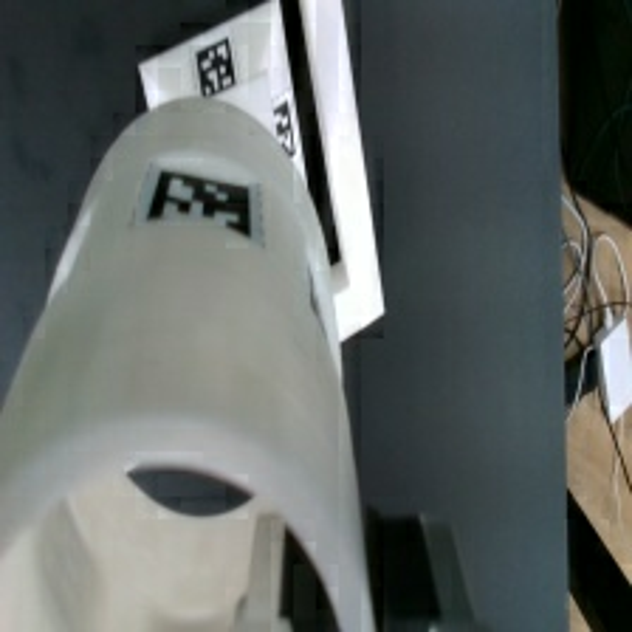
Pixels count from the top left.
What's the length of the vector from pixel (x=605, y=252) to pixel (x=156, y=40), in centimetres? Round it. about 146 cm
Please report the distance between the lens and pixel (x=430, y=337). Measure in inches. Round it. about 14 in
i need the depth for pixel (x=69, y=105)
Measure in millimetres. about 268 mm
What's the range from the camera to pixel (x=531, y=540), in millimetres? about 407 mm
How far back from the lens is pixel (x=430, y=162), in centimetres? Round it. about 32 cm
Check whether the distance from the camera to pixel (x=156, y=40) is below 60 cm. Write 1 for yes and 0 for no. 1
